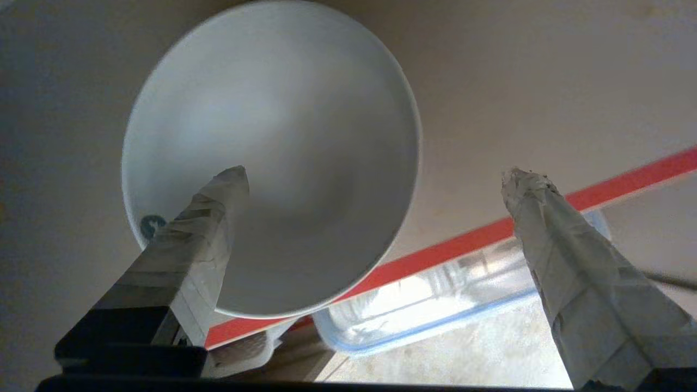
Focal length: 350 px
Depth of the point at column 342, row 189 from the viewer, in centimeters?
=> Maybe 16.8 centimeters.
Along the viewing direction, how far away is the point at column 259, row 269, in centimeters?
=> Roughly 14.4 centimeters from the viewpoint.
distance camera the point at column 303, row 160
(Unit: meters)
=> It's about 0.177 meters away.
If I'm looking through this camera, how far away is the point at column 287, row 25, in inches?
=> About 5.8 inches from the camera.
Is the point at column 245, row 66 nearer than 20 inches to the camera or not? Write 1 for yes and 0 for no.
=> 1
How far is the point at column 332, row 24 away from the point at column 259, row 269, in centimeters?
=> About 10.2 centimeters.
